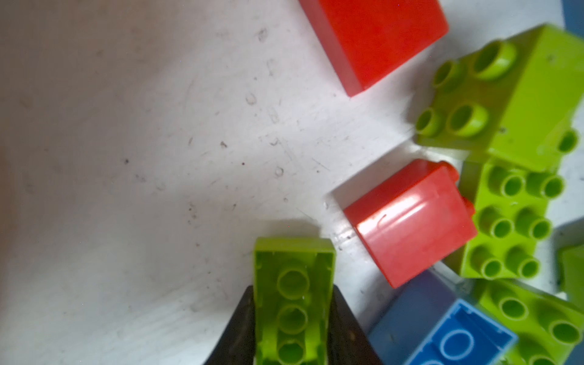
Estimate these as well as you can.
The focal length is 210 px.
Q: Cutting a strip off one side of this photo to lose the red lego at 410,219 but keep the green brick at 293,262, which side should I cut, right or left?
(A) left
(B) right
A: (B)
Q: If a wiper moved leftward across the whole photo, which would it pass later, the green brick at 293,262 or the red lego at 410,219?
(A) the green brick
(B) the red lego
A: (A)
